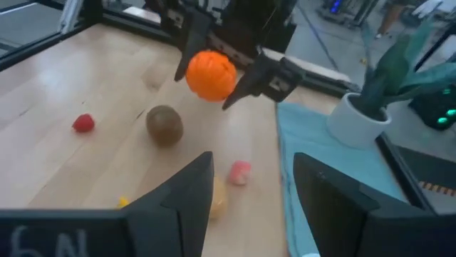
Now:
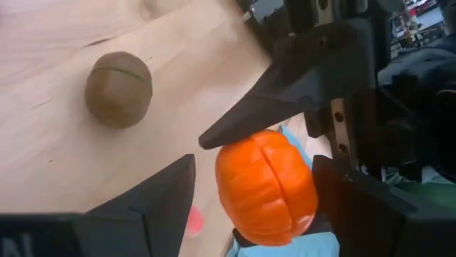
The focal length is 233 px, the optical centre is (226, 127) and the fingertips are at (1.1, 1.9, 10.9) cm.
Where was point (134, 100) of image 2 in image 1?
[173, 121]
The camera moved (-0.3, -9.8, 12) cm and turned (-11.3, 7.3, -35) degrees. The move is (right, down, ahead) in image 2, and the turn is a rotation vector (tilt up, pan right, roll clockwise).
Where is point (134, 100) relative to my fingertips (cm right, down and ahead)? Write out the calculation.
In image 1: (173, 121)
Lens distortion: small
Corrected for the turn = (173, 121) rotated by (11.3, -7.3, 35) degrees = (168, 35)
Disparity in y = 35 - 100 = -65 px
Pixels from centre = 35 - 127 = -92 px
Depth = (focal length * move down - pixels from centre * move ahead) / disparity = (233 * (-9.8) - (-92) * 12) / (-65) = (-2283.4 - (-1104)) / (-65) = -1179.4 / (-65) = 18.1 cm
Right of the camera = (x - centre x) * depth / focal length = (134 - 226) * 18.1 / 233 = -7.1 cm
Down from the camera = (y - centre y) * depth / focal length = (100 - 127) * 18.1 / 233 = -2.1 cm
From the fingertips = (right, down, depth) - fingertips = (-7.1, -2.1, 18.1) - (1.1, 1.9, 10.9) = (-8.2, -4.0, 7.2) cm
Between the fingers? no
